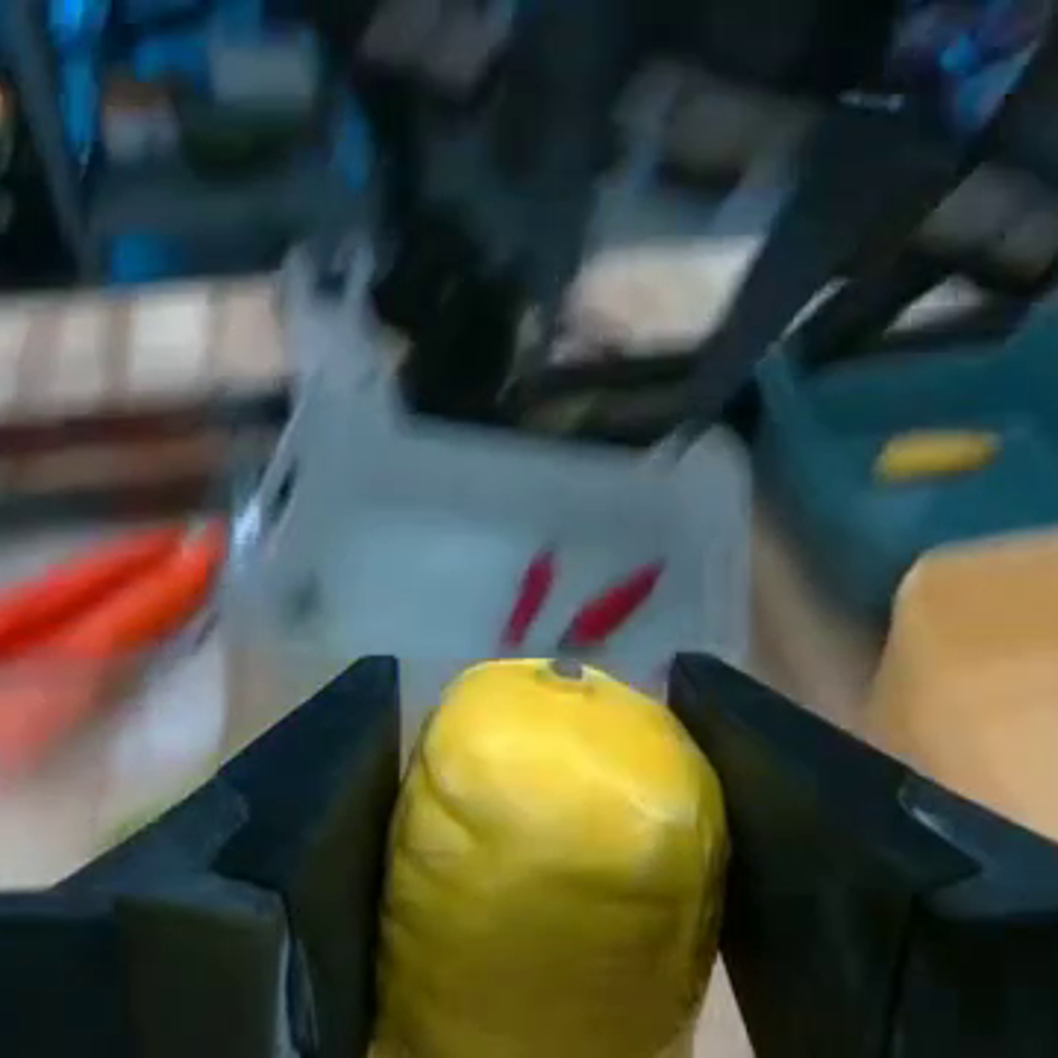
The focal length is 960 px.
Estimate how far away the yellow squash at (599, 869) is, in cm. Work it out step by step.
Actual span ≈ 2.9 cm
Endpoints: (388, 852), (725, 880)
Span in the image = √((725 − 388)² + (880 − 852)²) = 338 px
Distance from the camera = focal length × actual span ÷ span in the image = 960 × 2.9 ÷ 338 = 8.2 cm
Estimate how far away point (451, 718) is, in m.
0.08
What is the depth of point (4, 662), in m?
0.38
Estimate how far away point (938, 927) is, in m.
0.06
